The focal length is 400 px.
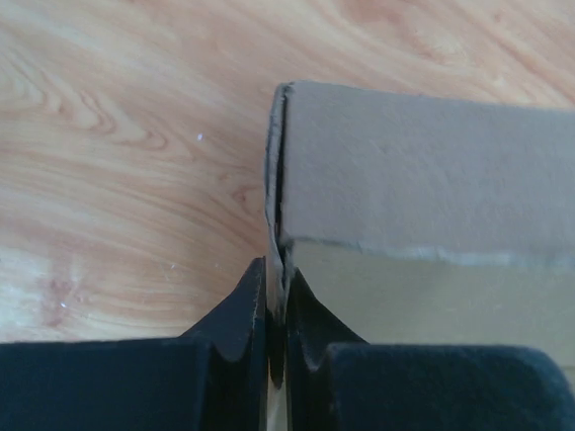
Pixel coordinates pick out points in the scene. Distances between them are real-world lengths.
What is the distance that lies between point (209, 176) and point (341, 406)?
8.54 inches

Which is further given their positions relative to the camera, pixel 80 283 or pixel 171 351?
pixel 80 283

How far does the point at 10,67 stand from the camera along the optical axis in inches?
7.88

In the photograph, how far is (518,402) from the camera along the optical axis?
31mm

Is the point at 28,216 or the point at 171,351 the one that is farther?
the point at 28,216

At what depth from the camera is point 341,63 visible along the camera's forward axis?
0.921ft

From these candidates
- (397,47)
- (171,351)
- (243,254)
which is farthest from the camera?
(397,47)

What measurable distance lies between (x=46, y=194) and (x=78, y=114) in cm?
4.6

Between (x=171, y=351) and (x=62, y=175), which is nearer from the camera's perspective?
(x=171, y=351)

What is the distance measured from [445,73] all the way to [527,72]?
9.9 centimetres

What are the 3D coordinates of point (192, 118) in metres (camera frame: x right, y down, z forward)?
(-0.057, -0.058, 0.237)

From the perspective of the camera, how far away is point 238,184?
24.5 centimetres

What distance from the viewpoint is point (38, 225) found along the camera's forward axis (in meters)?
0.201

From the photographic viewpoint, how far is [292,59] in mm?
265

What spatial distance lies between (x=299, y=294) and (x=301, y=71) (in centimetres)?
19.8

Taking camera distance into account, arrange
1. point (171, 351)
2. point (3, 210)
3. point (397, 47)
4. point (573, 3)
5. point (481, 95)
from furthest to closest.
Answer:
point (573, 3) > point (481, 95) > point (397, 47) > point (3, 210) > point (171, 351)

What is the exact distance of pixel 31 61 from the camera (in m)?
0.204

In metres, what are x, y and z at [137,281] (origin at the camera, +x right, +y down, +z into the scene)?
(-0.084, 0.037, 0.219)

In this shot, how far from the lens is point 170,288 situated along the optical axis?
0.740ft

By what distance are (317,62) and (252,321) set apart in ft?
0.740

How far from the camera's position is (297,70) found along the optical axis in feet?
0.873

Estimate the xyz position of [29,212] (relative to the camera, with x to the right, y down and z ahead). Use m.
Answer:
(-0.133, -0.001, 0.200)

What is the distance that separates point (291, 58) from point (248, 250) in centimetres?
13.1
